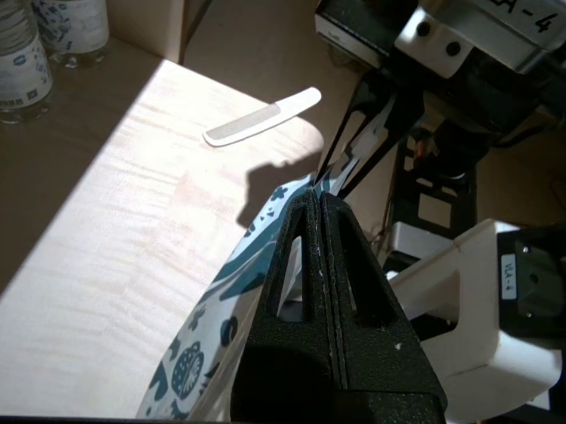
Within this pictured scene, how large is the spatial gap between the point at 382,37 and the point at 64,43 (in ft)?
1.05

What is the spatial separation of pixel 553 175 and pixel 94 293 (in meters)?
2.16

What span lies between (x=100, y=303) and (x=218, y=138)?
198 mm

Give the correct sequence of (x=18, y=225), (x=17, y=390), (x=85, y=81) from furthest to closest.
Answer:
(x=85, y=81)
(x=18, y=225)
(x=17, y=390)

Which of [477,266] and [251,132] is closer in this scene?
[477,266]

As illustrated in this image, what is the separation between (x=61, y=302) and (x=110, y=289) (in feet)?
0.12

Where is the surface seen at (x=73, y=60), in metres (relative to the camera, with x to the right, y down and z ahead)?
(-0.209, -0.152, 0.387)

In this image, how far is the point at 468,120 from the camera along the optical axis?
7.71 inches

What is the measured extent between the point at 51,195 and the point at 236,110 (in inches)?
8.06

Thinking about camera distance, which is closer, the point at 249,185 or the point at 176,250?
the point at 176,250

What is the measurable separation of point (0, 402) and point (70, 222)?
139mm

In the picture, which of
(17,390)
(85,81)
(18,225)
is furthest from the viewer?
(85,81)

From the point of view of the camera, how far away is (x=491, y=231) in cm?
35.1

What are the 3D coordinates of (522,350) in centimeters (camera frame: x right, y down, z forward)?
(18.6, 10.8, 29.6)

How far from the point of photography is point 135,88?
1.341 feet

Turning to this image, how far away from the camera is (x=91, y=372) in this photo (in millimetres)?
283

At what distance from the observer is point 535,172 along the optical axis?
183.9 cm

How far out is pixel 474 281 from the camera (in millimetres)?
351

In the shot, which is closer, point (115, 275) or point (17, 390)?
point (17, 390)

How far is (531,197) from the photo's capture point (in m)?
1.75

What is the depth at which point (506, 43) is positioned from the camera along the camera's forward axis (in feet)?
0.38

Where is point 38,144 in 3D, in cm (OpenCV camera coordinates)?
(-22.1, -6.2, 35.0)

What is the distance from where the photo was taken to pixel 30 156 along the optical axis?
0.34 metres
